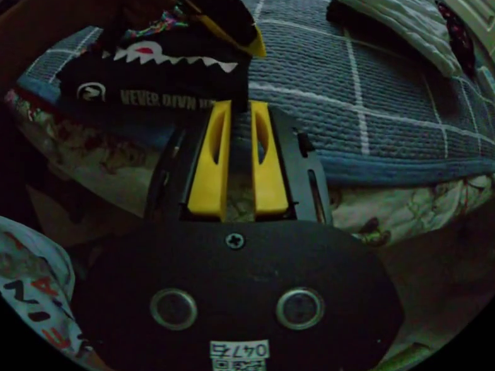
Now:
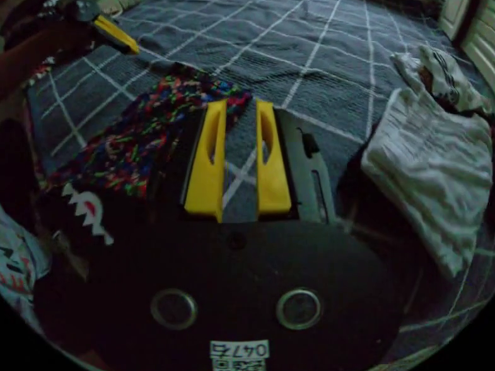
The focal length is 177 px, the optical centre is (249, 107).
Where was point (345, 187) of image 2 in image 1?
[331, 20]
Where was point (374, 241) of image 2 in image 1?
[371, 49]
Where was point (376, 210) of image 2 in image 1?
[361, 32]
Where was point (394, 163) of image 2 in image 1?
out of view
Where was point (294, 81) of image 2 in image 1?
out of view
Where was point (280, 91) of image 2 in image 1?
out of view
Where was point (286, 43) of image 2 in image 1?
out of view
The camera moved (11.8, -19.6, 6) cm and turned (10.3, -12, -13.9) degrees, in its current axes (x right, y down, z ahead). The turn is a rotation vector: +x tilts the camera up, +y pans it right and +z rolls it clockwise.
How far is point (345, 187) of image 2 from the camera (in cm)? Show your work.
Same point in image 1: (331, 20)
Lens distortion: too large to triangulate
Depth ≈ 23.8 cm
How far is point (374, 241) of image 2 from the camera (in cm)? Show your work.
Same point in image 1: (371, 49)
Lens distortion: too large to triangulate
Depth ≈ 17.5 cm
